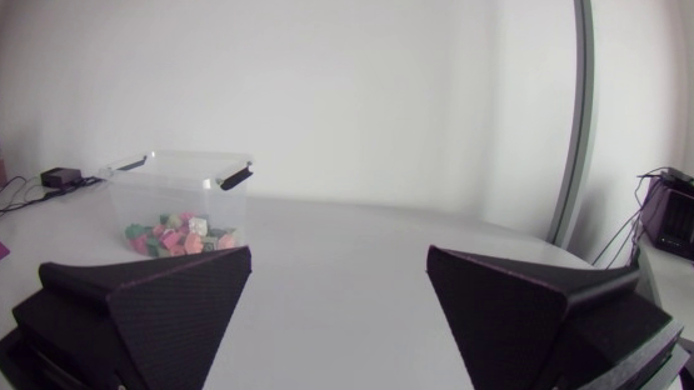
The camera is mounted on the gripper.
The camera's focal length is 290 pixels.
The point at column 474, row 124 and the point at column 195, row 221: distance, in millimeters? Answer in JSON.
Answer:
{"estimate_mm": 734}
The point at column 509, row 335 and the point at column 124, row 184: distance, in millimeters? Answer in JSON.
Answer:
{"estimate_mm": 525}
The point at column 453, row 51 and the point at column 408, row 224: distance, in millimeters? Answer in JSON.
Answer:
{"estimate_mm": 489}
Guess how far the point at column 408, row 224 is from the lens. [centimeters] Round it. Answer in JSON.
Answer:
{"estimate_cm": 70}
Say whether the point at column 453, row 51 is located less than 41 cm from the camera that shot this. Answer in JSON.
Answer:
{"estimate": false}
